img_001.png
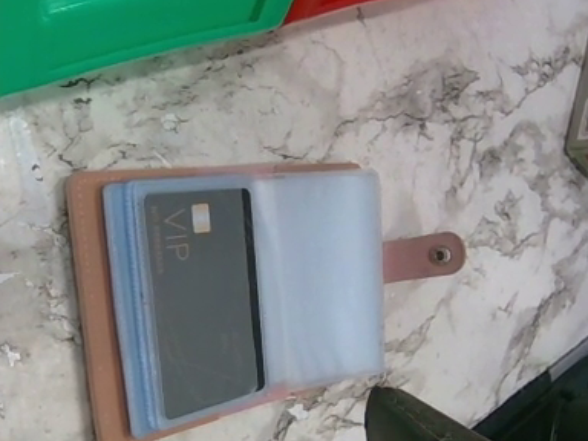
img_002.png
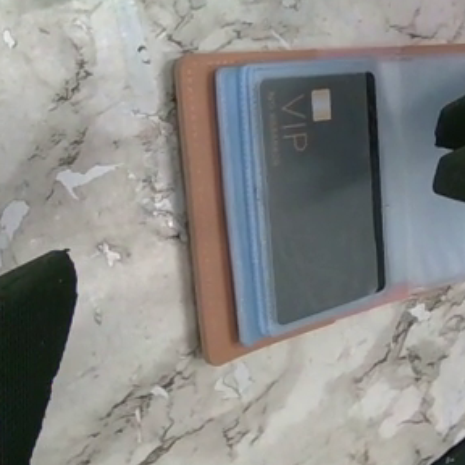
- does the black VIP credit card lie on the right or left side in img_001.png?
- left
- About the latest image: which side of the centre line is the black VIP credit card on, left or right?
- right
